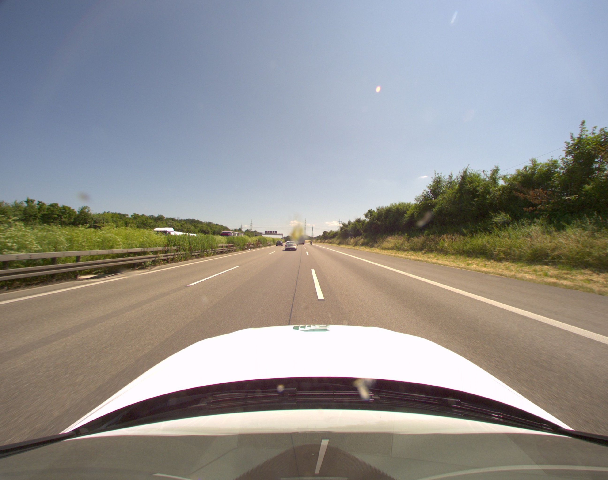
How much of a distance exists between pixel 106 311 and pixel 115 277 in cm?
670

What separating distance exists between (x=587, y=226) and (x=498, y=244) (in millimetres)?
3740

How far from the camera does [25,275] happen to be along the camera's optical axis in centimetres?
717

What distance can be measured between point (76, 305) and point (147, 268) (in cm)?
780

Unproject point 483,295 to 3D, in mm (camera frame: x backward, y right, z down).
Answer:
(-6129, 4714, 1517)

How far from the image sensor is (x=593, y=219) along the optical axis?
11293 millimetres

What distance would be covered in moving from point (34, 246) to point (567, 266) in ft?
68.0

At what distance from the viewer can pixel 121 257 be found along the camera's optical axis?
454 inches

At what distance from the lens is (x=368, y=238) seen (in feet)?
138

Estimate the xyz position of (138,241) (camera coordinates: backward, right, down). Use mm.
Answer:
(-12506, -9337, 146)

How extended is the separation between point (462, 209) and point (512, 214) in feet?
13.1

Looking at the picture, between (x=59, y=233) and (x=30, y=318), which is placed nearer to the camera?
(x=30, y=318)

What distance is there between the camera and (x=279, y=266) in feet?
44.0

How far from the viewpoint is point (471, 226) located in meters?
18.4

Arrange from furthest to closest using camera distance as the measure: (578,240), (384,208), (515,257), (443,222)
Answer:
(384,208) → (443,222) → (515,257) → (578,240)

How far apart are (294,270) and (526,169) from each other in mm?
19113

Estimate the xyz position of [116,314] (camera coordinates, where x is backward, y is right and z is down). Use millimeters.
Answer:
(-4861, -4090, 1605)

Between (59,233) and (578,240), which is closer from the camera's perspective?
(59,233)

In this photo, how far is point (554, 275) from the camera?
887 cm

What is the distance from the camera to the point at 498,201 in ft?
58.9

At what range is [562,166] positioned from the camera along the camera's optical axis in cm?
1453

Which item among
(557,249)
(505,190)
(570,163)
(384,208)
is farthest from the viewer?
(384,208)

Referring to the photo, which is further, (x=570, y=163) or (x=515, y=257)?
(x=570, y=163)
